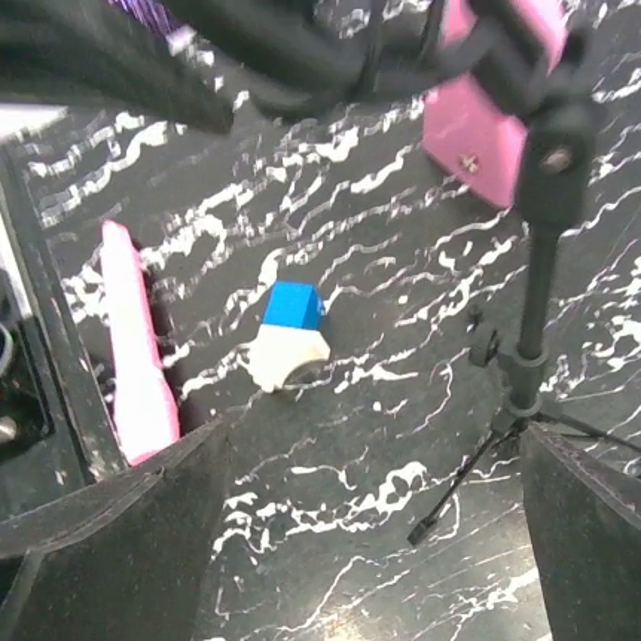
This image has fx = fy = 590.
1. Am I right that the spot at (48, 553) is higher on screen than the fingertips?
No.
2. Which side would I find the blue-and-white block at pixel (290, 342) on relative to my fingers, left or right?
Left.
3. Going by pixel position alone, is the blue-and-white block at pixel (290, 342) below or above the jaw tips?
Above.
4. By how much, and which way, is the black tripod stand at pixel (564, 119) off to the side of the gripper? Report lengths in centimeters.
4.3 centimeters to the right.
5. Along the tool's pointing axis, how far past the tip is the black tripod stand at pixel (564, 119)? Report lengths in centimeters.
4.3 centimeters.
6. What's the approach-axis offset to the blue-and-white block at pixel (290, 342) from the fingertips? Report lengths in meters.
0.212 meters.
